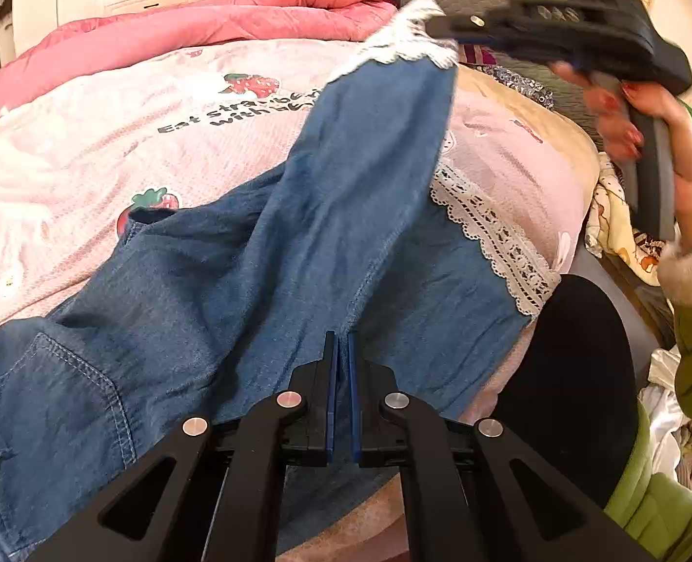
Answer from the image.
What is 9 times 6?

It's 54.

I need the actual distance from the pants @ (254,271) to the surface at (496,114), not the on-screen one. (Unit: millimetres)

about 623 millimeters

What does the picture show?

Two black grippers are handling blue denim clothing with white lace trim on a pink strawberry-print bed cover, one of them held by a hand with red nails.

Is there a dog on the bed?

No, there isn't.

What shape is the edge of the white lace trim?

The lace has a scalloped, wavy edge.

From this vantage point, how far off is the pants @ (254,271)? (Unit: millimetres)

about 154 millimeters

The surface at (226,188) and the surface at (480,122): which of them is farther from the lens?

the surface at (480,122)

